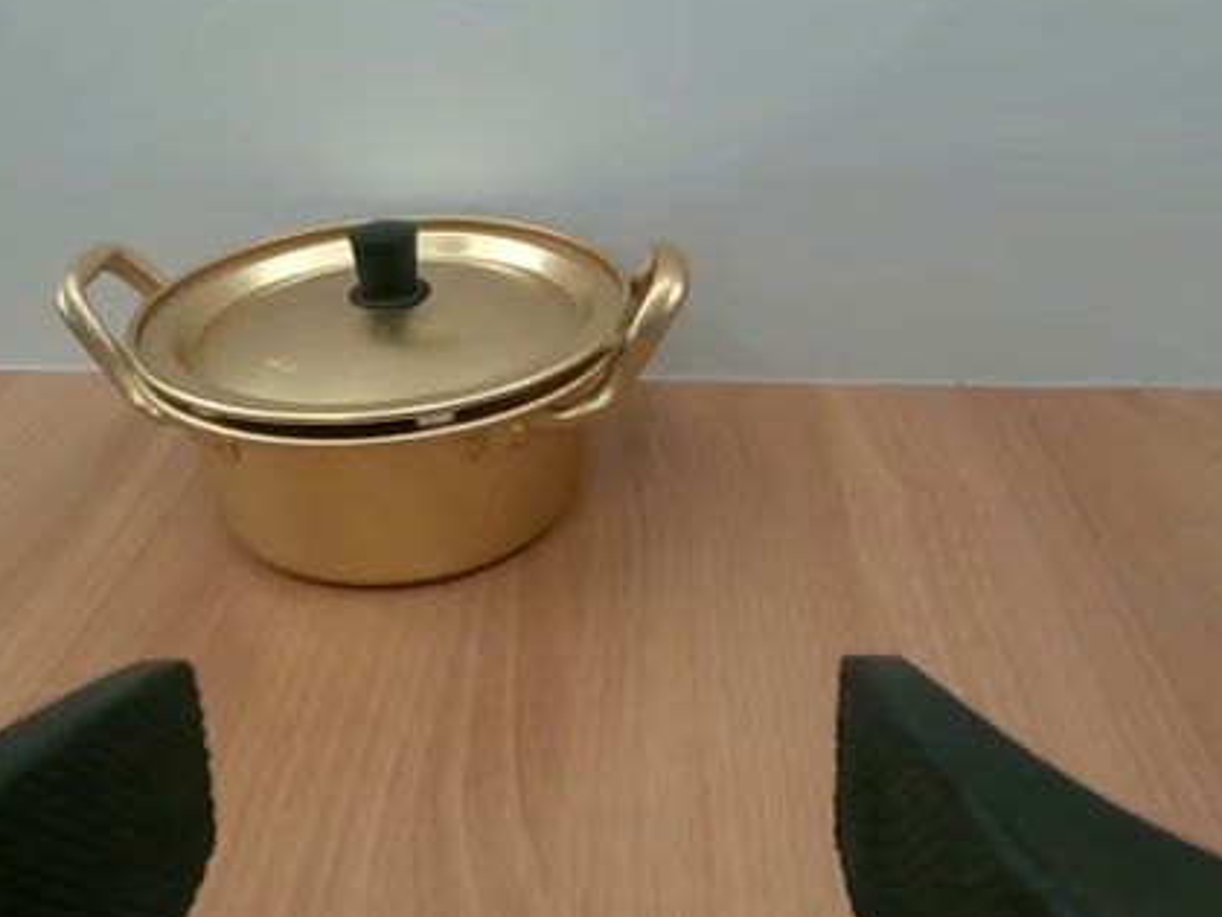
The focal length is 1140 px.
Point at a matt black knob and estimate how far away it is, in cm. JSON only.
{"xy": [385, 260], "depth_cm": 36.7}
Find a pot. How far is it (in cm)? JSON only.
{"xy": [391, 507], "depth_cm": 34.1}
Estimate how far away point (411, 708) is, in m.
0.324
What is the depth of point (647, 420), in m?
0.471
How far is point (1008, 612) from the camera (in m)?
0.362
